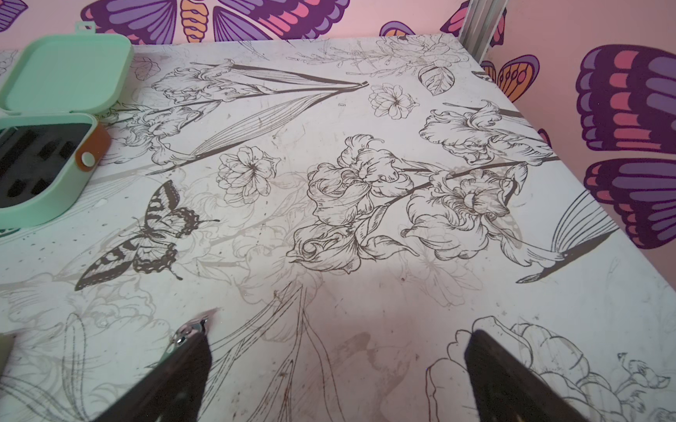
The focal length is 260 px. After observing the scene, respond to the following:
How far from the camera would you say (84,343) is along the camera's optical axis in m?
0.155

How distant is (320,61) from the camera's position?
0.345 metres

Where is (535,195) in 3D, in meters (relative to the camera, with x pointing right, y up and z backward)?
(0.173, 0.013, -0.228)

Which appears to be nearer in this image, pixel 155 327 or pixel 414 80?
pixel 155 327

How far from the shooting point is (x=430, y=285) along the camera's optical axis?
0.181 metres

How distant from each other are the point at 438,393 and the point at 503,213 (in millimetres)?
141

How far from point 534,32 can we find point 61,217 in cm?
50.6

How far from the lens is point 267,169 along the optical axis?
0.774 ft

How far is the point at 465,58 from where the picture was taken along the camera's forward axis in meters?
0.366

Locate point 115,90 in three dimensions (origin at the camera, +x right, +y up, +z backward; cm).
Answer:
(-22.1, 11.2, -25.4)

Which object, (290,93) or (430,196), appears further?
(290,93)

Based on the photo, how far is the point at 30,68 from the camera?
0.263 m

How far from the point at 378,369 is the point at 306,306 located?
0.177 ft

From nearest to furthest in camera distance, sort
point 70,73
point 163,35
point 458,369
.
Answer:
point 458,369 < point 70,73 < point 163,35

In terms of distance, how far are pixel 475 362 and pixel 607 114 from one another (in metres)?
0.289

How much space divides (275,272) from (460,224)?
0.481ft

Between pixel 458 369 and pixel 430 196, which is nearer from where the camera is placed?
pixel 458 369

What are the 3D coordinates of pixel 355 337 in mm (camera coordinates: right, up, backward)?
(11, -71, -162)

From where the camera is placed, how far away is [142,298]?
0.170 meters

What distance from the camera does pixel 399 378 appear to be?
151mm

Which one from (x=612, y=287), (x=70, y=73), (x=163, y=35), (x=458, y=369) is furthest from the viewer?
(x=163, y=35)

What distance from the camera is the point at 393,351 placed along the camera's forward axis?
0.158 metres

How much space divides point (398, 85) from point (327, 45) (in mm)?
131
